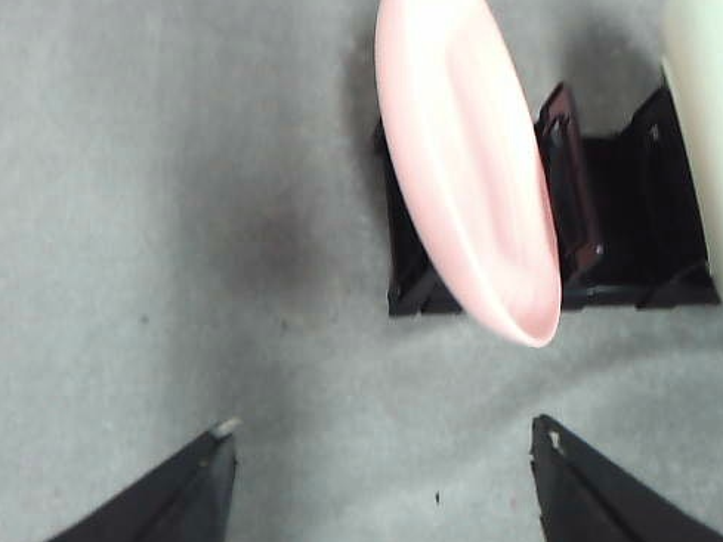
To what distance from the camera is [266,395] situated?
362 millimetres

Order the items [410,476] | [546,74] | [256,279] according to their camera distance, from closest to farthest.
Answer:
[410,476]
[256,279]
[546,74]

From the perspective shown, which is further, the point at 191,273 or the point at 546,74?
the point at 546,74

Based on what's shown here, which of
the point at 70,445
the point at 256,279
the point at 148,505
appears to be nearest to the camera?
the point at 148,505

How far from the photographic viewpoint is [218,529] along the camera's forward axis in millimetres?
112

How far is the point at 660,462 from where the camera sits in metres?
0.39

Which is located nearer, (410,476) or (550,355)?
(410,476)

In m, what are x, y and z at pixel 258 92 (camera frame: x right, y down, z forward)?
(-0.065, -0.113, 0.428)

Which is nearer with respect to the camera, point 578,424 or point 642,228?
point 578,424

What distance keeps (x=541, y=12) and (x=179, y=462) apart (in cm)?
48.1

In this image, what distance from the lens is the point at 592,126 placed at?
470 millimetres

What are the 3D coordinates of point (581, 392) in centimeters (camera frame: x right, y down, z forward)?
(13.1, 7.2, 39.5)

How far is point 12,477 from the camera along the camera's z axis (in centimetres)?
32.7

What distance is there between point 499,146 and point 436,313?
10.3 centimetres

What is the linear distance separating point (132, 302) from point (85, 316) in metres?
0.02

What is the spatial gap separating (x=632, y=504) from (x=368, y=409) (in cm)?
28.7

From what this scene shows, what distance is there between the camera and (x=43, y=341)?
0.35 meters

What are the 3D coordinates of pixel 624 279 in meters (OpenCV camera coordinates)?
(0.160, 0.005, 0.403)

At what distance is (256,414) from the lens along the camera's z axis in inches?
14.07

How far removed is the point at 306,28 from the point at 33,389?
0.28 meters

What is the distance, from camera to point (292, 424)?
1.177 ft

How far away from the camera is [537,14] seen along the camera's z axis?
0.50m

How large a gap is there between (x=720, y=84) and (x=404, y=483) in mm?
246
